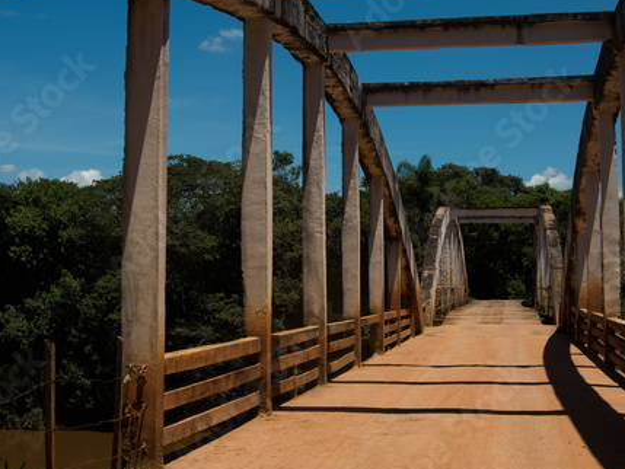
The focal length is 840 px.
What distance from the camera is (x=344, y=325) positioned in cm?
1266

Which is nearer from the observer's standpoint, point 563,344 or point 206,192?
point 563,344

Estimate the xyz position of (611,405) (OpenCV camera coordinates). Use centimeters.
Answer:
(309, 176, 871)

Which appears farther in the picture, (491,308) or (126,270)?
(491,308)

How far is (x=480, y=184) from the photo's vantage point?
214 ft

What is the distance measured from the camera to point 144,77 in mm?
6268

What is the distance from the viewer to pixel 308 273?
36.2ft

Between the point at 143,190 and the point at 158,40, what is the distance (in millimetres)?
1143

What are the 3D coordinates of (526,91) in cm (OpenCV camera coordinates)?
(391, -262, 1511)

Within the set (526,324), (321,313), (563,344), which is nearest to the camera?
(321,313)

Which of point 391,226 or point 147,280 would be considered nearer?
point 147,280

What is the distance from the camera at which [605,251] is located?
12.7 meters

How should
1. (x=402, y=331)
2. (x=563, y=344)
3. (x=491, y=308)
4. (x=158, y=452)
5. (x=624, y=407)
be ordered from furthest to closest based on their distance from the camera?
1. (x=491, y=308)
2. (x=402, y=331)
3. (x=563, y=344)
4. (x=624, y=407)
5. (x=158, y=452)

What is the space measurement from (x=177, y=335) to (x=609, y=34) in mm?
19167

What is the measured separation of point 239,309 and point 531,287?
77.8 feet

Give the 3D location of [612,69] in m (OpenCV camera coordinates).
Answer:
(4.39, -2.42, 12.09)

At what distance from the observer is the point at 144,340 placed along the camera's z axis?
612 centimetres

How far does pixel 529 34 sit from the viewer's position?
11.8m

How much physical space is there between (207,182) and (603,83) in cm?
2001

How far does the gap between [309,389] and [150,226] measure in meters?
4.82

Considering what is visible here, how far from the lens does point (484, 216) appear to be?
35766mm

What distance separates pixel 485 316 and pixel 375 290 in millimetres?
15359

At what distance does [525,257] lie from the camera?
55.1m
